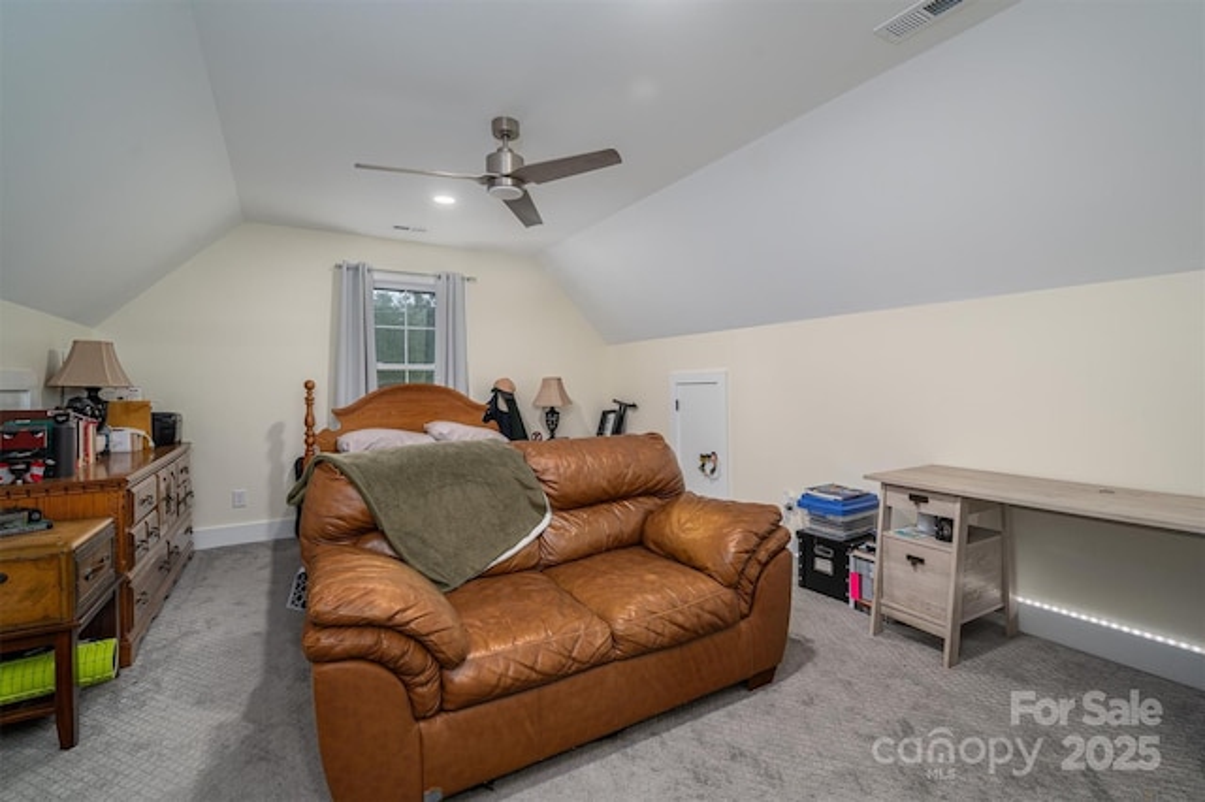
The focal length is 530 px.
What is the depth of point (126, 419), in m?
3.21
